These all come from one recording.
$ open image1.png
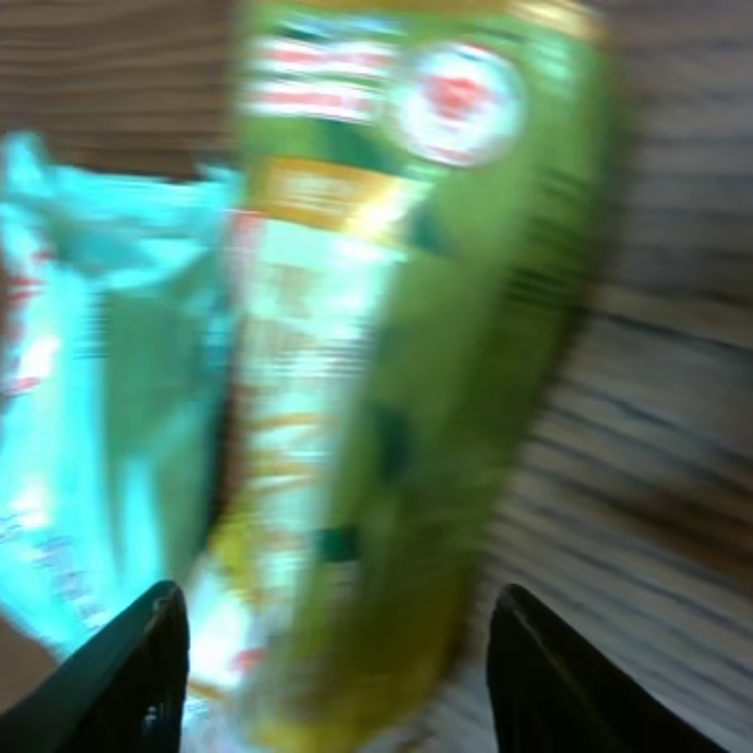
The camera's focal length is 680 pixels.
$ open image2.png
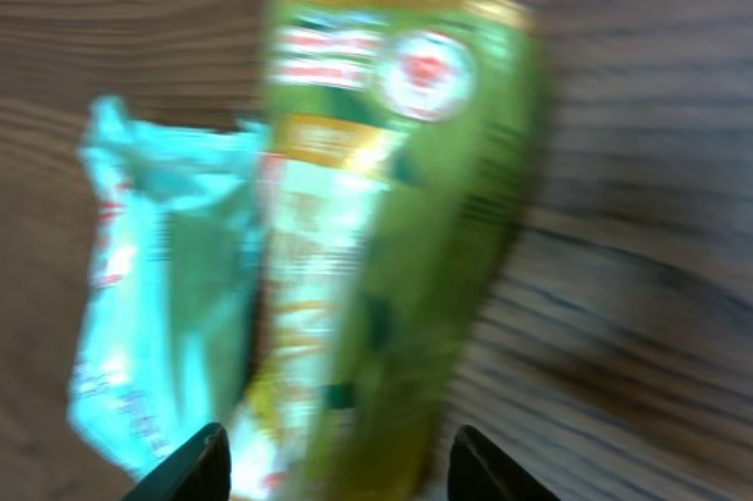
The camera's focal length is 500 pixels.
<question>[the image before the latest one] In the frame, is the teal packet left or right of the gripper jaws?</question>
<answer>left</answer>
